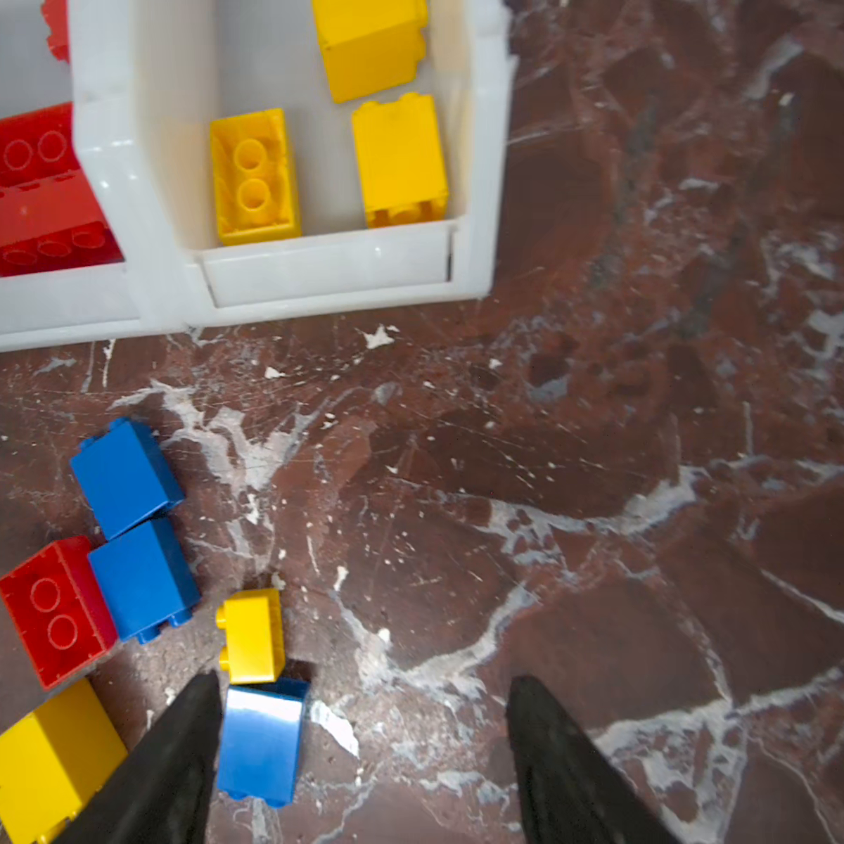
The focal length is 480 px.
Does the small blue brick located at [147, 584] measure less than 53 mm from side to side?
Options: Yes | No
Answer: Yes
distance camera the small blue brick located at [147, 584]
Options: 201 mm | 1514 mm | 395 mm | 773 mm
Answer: 201 mm
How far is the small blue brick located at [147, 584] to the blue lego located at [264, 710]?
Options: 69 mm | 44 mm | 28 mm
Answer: 69 mm
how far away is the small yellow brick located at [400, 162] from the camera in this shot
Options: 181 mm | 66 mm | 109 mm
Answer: 181 mm
